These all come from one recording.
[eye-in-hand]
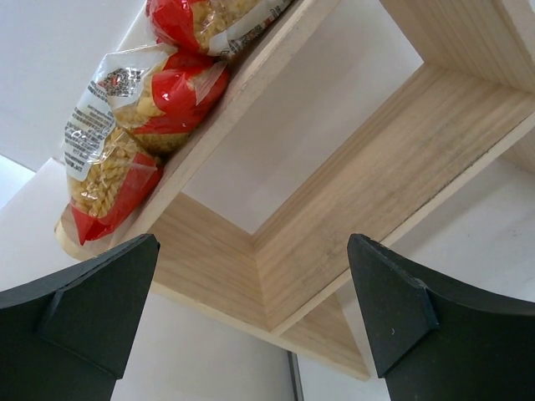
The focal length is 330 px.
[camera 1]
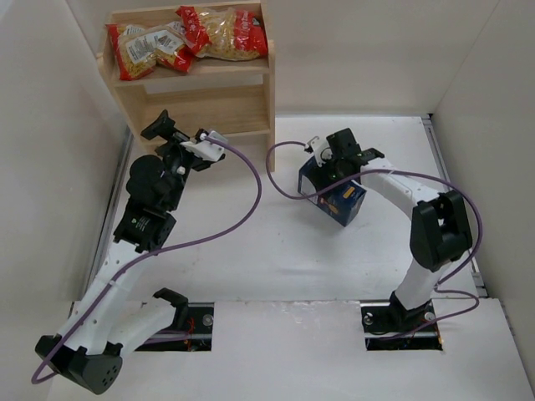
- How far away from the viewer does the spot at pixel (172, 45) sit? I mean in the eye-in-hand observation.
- 25.5 cm.
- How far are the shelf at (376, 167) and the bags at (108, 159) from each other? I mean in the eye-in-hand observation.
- 30.3 cm.
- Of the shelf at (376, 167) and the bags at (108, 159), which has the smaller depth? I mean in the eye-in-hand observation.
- The bags.
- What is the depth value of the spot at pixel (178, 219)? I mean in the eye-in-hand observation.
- 44.1 cm.
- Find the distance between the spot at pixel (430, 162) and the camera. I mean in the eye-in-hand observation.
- 34.8 cm.
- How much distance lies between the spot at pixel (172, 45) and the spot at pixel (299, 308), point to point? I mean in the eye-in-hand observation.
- 30.4 cm.
